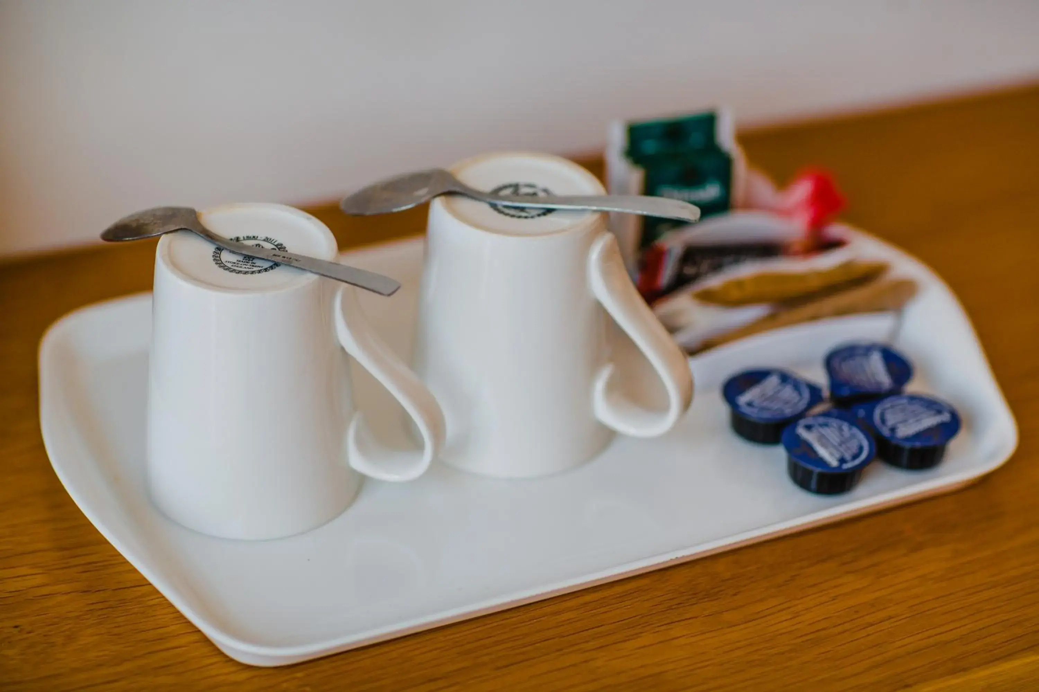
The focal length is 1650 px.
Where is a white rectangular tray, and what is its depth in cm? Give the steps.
Pixel: (483, 518)
Edge pixels: (90, 518), (1014, 438)
Size in the image = √((1014 - 90)² + (518 - 438)²) = 927 px
Actual size ≈ 31.6 cm
Depth = focal length · actual size / size in the image = 1650 · 31.6 / 927 = 56.2 cm
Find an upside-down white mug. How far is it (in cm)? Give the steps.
Pixel: (265, 382)
Edge pixels: (228, 208), (296, 531)
Size in the image = √((296 - 228)² + (531 - 208)²) = 330 px
Actual size ≈ 10.5 cm
Depth = focal length · actual size / size in the image = 1650 · 10.5 / 330 = 52.5 cm
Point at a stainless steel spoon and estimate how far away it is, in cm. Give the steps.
Pixel: (448, 184)
Edge pixels: (345, 199), (697, 209)
Size in the image = √((697 - 345)² + (209 - 199)²) = 352 px
Actual size ≈ 11.6 cm
Depth = focal length · actual size / size in the image = 1650 · 11.6 / 352 = 54.4 cm
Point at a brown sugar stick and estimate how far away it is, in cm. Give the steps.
Pixel: (827, 308)
Edge pixels: (696, 349), (914, 285)
Size in the image = √((914 - 696)² + (349 - 285)²) = 227 px
Actual size ≈ 8.8 cm
Depth = focal length · actual size / size in the image = 1650 · 8.8 / 227 = 64.0 cm
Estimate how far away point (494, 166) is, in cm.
56.6
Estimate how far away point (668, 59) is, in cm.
76.2
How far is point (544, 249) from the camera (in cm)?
52.4
